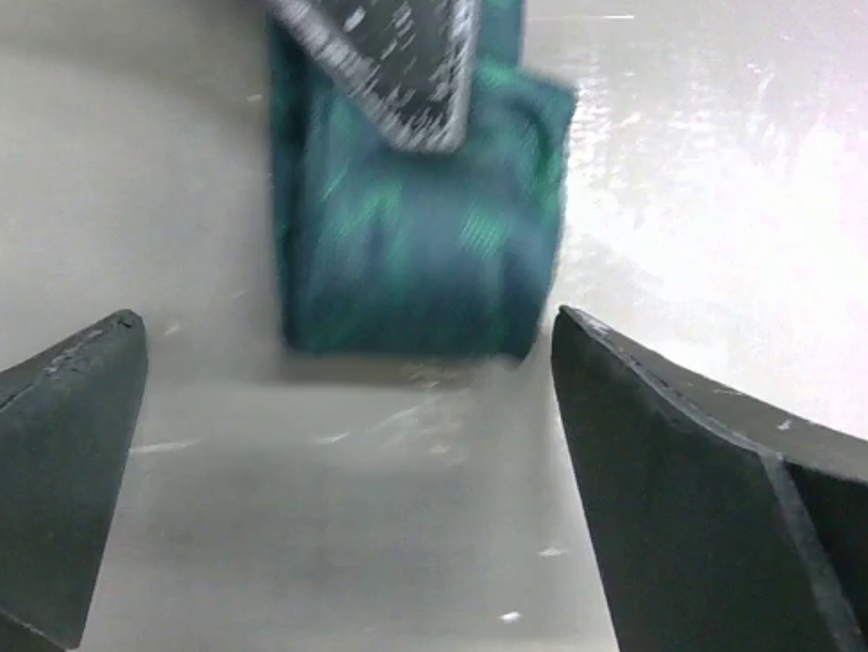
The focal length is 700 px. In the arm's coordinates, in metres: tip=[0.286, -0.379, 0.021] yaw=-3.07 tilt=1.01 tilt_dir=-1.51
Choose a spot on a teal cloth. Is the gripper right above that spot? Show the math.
Teal cloth: pixel (409, 254)
Spot straight below the gripper: (345, 328)
Gap right in the picture ≈ 0.011 m
Gap up in the picture ≈ 0.012 m
Picture right, in the arm's axes = (cos(yaw), sin(yaw)) = (cos(-3.07), sin(-3.07)) = (-0.997, -0.072)
Picture up, in the arm's axes = (-sin(yaw), cos(yaw)) = (0.072, -0.997)
Move = gap right × picture right + gap up × picture up = 0.011 × (-0.997, -0.072) + 0.012 × (0.072, -0.997) = (-0.010, -0.013) m
New position = tip + move = (0.286, -0.379) + (-0.010, -0.013) = (0.276, -0.392) m
Distance to move = √((-0.010)² + (-0.013)²) = 0.016 m
Lined up (within 0.02 m)? 0.016 < 0.02, so yes
